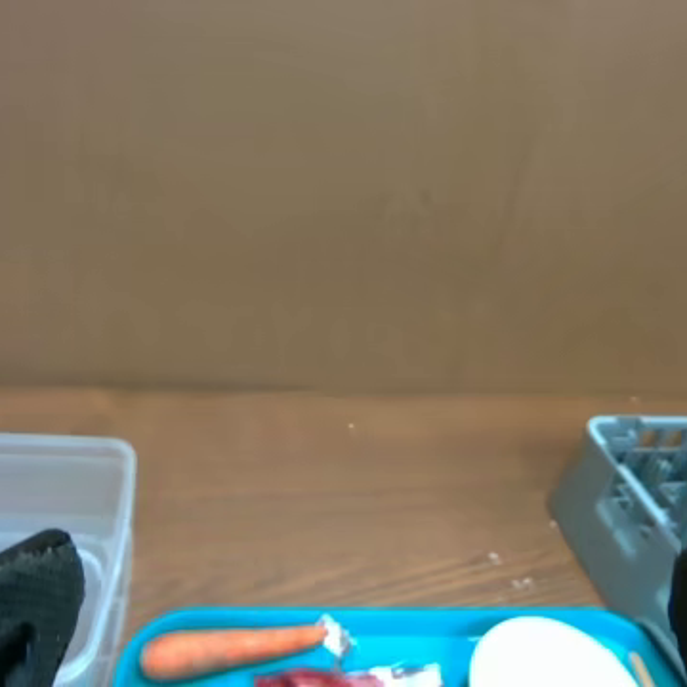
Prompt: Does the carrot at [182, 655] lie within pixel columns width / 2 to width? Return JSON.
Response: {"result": "no"}

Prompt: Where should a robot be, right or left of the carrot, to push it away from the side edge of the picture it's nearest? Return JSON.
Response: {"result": "left"}

